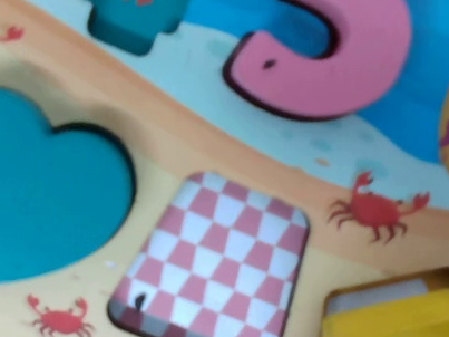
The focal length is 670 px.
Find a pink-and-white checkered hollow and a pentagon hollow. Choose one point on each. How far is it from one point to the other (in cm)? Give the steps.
Pink-and-white checkered hollow: at (215, 272), depth ~ 10.4 cm
Pentagon hollow: at (383, 287), depth ~ 10.0 cm
Gap in the image plane ~ 2.4 cm
Depth gap = 10.4 - 10.0 = 0.4 cm
Distance = sqrt(gap in the image plane**2 + depth gap**2) = sqrt(2.4**2 + 0.4**2) = 2.4 cm
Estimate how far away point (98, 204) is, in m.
0.095
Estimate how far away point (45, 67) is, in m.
0.096
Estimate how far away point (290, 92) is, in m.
0.091
